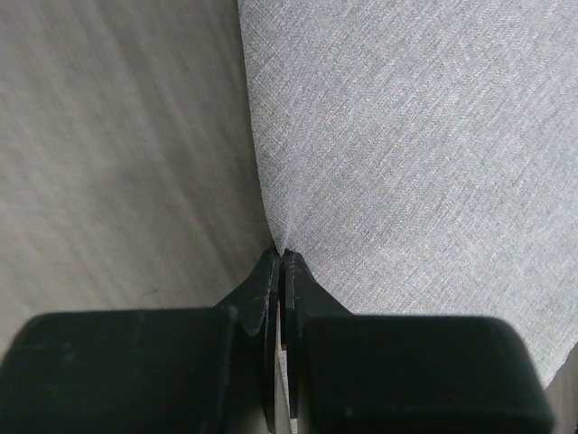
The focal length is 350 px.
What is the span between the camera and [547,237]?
0.633 ft

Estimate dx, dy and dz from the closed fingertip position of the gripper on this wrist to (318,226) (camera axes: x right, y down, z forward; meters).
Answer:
(0.015, -0.014, 0.005)

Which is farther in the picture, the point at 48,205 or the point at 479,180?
the point at 479,180

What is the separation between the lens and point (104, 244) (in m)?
0.126

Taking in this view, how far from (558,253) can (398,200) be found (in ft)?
0.365

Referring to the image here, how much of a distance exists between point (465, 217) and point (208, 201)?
125 millimetres

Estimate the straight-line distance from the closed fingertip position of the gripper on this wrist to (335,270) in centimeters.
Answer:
2.8

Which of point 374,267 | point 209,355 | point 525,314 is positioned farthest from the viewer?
point 525,314

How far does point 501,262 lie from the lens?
18.8 cm

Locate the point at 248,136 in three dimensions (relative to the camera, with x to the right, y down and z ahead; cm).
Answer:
(-1.6, -3.0, 13.6)

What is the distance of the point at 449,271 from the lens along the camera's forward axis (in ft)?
0.591

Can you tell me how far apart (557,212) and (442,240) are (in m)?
0.073

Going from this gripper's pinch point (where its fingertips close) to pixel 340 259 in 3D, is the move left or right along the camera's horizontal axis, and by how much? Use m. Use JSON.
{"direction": "right", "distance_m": 0.025}

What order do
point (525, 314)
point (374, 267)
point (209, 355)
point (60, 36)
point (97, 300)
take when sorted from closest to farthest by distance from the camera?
point (209, 355)
point (60, 36)
point (97, 300)
point (374, 267)
point (525, 314)

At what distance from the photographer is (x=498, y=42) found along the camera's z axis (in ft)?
0.513

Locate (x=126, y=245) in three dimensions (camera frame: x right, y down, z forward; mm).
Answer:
(-60, 11, 129)

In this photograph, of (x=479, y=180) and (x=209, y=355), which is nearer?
(x=209, y=355)

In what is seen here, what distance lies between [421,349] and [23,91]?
130mm

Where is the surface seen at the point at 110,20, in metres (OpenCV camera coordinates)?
(-0.057, -0.062, 0.110)

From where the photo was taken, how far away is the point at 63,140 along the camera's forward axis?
4.48 inches

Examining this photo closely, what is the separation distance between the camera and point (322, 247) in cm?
15.7

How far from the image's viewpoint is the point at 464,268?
0.182m

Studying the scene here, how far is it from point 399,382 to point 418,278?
157 mm

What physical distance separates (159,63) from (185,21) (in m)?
0.017

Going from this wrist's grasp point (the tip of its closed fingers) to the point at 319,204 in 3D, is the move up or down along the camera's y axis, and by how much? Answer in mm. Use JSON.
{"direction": "up", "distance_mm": 23}

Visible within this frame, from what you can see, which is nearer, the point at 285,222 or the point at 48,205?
the point at 48,205

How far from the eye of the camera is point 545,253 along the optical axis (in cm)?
19.5
